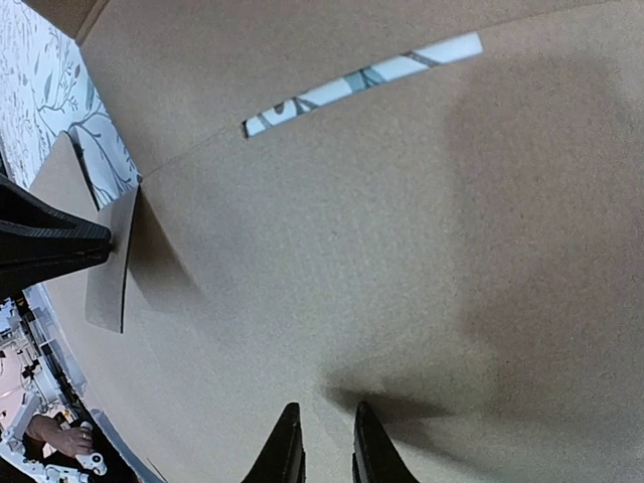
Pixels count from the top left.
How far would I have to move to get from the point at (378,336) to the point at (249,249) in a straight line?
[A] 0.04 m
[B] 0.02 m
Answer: A
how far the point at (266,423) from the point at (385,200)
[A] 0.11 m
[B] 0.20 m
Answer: A
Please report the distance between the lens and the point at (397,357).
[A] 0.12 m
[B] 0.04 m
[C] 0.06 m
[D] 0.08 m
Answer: D
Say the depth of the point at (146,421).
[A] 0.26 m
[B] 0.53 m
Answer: A
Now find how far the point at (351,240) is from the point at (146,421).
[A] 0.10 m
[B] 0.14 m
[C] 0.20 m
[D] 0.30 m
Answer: D
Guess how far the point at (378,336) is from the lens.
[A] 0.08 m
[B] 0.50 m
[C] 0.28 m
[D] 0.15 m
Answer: A
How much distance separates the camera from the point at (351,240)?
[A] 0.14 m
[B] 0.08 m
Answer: B
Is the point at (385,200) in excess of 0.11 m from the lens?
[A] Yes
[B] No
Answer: B
